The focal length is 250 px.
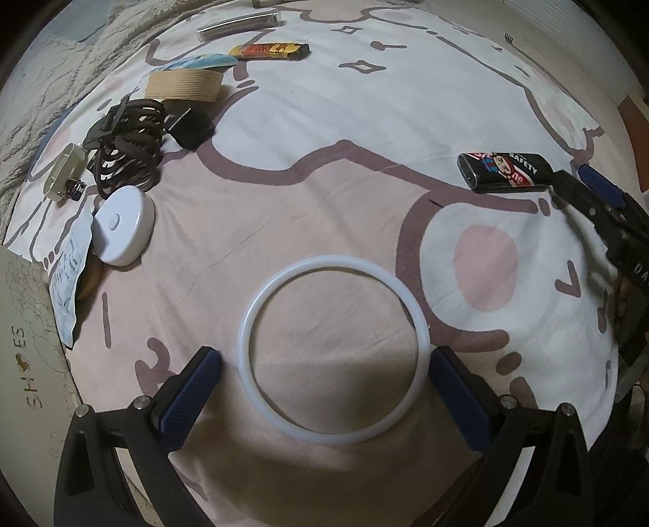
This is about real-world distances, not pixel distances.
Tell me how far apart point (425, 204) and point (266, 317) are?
0.303 ft

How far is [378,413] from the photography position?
0.302 feet

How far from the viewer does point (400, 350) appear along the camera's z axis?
0.097 meters

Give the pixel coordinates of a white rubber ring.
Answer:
(336,350)

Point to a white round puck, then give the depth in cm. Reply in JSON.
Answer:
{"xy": [121, 226], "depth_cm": 11.1}

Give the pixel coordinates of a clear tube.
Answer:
(239, 25)

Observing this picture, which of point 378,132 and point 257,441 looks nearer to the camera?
point 257,441

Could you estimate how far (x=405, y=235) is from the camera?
10.9 cm

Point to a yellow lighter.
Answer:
[269, 52]

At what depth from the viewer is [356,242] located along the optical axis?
0.109 meters

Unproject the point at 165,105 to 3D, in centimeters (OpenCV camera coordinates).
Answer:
(-12.4, -13.7, 13.2)

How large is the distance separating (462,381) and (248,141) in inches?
6.32

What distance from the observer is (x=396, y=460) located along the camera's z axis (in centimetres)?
8.5

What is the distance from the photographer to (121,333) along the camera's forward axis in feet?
0.353

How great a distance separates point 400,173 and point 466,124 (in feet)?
0.252

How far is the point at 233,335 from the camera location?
10.3cm

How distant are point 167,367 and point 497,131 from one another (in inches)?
9.96

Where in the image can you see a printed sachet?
(68, 279)

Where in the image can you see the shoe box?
(24, 348)

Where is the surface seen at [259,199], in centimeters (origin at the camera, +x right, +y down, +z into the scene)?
(-3.1, -4.0, 11.8)

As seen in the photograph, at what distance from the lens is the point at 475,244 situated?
106 millimetres

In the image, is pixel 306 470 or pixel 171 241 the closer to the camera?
pixel 306 470
